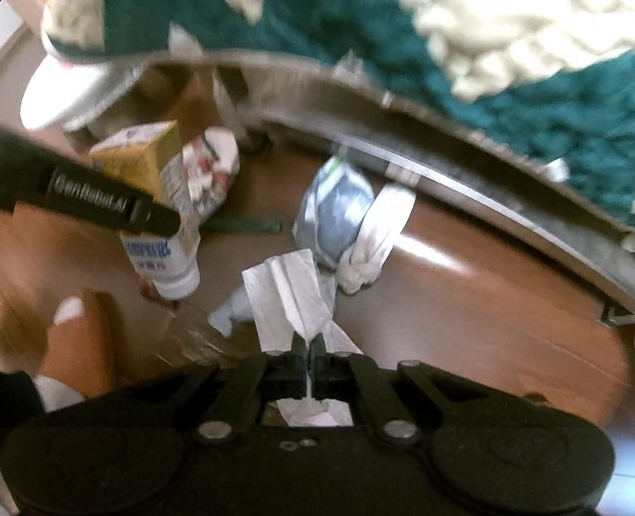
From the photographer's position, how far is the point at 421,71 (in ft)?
0.460

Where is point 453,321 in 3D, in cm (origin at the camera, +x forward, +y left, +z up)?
(33.8, -16.0, -7.3)

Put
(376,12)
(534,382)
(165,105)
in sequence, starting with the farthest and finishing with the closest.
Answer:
(165,105) → (534,382) → (376,12)

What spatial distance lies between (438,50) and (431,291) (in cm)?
27.8

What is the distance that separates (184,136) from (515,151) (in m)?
0.443

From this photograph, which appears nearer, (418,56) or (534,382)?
(418,56)

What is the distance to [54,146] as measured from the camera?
469 millimetres

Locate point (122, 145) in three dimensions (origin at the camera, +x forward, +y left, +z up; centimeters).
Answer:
(14.6, 11.1, 6.6)

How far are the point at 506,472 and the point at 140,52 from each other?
0.311 metres

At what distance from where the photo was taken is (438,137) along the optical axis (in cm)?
26.4

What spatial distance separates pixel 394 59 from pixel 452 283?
0.275 meters

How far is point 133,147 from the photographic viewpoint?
0.145m

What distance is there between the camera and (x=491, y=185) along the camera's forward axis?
0.833 ft

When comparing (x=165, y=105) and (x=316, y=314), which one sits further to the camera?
(x=165, y=105)

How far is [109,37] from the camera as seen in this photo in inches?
6.27

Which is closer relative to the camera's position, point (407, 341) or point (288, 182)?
point (407, 341)

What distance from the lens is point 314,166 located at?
15.55 inches

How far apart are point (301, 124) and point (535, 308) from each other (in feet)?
1.172

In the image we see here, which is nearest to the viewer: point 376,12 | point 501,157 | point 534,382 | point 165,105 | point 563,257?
point 376,12

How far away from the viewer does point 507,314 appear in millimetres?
333

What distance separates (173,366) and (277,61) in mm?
360

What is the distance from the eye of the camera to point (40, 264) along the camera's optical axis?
41.2 cm

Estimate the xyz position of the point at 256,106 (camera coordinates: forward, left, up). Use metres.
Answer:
(0.297, 0.063, 0.159)
